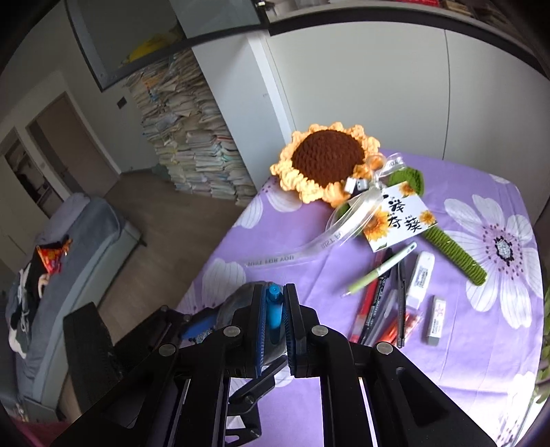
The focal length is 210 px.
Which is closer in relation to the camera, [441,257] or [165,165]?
[441,257]

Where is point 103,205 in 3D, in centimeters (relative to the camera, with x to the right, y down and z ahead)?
(-110.5, -19.4, 105.0)

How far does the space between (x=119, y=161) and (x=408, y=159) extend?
12.411 feet

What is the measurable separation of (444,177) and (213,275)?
46.8 centimetres

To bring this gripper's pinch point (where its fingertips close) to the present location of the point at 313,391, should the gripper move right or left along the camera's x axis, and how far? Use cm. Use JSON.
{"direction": "right", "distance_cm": 4.4}

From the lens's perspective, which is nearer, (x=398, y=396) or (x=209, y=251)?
(x=398, y=396)

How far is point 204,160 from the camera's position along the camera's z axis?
1157 mm

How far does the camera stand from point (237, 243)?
1.172 ft

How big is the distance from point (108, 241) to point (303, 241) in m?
1.319

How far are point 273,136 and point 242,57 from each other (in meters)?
0.308

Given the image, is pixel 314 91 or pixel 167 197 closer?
pixel 314 91

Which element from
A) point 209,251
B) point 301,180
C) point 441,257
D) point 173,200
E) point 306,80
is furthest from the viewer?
point 173,200

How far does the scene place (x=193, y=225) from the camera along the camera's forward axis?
130.9cm

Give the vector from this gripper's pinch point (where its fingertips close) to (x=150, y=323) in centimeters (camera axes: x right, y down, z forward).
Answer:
(-11.6, 4.7, 3.3)

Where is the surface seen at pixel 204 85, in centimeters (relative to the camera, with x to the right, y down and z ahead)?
(-29.1, -62.9, 69.3)

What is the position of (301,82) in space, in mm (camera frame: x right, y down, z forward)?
(90, -479, 536)

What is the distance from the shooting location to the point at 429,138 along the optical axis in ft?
1.525

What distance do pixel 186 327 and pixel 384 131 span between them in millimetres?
698

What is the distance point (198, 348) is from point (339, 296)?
0.706 ft

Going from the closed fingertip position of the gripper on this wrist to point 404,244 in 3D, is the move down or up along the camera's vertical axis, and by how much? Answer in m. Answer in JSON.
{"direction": "up", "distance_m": 0.023}

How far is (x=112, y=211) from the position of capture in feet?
3.492

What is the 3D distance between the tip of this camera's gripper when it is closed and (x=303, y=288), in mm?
152

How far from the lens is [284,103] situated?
0.623 metres

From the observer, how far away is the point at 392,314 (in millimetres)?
209

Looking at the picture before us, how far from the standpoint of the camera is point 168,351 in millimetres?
62

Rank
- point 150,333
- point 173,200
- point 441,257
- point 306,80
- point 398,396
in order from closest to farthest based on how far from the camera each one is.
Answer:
point 398,396 → point 150,333 → point 441,257 → point 306,80 → point 173,200

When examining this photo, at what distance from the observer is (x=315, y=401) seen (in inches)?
6.97
